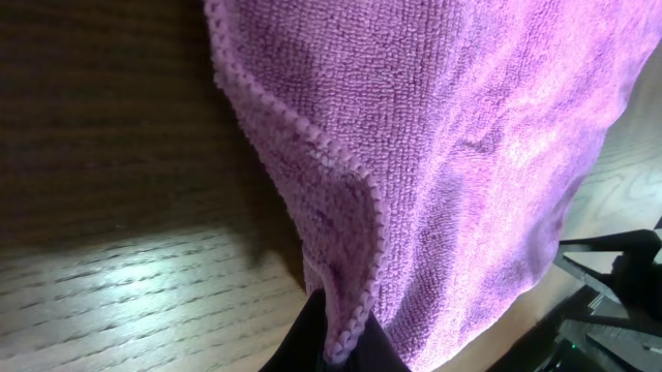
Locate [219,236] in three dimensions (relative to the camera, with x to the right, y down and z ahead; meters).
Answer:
(-0.033, 0.014, 0.097)

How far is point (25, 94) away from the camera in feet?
0.198

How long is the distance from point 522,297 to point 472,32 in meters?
0.302

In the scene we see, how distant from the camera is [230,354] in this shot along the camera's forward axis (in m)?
0.120

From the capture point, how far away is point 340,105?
0.332 feet

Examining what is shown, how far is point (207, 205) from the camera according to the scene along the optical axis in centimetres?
9.1

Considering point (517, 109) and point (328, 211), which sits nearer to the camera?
point (328, 211)

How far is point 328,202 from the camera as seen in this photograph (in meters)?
0.094

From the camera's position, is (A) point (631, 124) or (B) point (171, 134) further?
(A) point (631, 124)

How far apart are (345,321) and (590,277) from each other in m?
0.308

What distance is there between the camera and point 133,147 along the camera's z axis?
7.4 cm

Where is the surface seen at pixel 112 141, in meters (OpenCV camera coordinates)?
(-0.047, -0.010, 0.071)

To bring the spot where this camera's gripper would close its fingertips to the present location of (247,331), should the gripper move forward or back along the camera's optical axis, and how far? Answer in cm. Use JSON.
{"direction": "forward", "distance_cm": 2.5}

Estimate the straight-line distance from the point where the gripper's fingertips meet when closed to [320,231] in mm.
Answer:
21

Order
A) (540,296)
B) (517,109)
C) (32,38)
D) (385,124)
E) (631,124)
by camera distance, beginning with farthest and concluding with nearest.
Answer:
(540,296) > (631,124) > (517,109) > (385,124) > (32,38)

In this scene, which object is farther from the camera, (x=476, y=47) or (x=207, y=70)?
(x=476, y=47)

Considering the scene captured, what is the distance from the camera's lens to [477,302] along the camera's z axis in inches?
7.49

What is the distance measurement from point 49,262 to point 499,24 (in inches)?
6.25

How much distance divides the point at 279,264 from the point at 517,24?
5.24 inches

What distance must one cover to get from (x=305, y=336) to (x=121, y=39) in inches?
2.70

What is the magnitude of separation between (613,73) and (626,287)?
0.586ft

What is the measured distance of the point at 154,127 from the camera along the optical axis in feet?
0.246

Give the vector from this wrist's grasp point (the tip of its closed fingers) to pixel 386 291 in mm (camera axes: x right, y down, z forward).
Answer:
(22, 8, 38)

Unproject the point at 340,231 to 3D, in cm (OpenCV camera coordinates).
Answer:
(0.2, 1.3, 9.4)

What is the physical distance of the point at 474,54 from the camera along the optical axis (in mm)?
125

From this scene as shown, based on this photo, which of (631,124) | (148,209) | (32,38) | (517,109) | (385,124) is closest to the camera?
(32,38)

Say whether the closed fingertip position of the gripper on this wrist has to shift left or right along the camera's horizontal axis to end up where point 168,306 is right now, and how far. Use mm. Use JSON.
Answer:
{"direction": "left", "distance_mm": 47}
